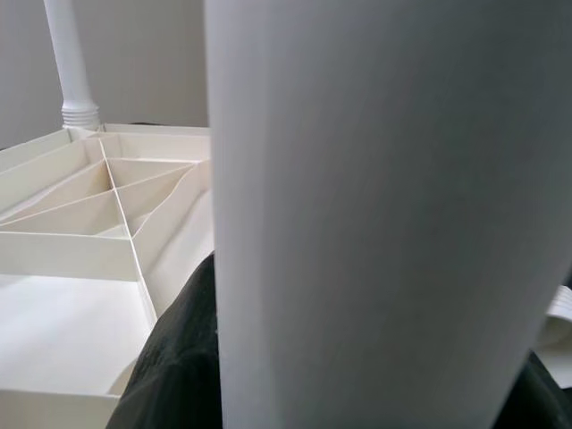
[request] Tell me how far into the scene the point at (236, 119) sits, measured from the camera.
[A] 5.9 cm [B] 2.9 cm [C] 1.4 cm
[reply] A
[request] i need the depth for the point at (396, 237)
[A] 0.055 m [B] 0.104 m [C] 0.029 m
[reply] A
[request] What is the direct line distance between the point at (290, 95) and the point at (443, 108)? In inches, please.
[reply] 0.8 in
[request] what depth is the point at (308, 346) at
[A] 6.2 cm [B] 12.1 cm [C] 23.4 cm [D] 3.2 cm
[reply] A
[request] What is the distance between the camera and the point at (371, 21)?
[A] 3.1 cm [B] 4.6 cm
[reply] B
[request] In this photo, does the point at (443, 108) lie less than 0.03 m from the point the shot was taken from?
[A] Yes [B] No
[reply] B
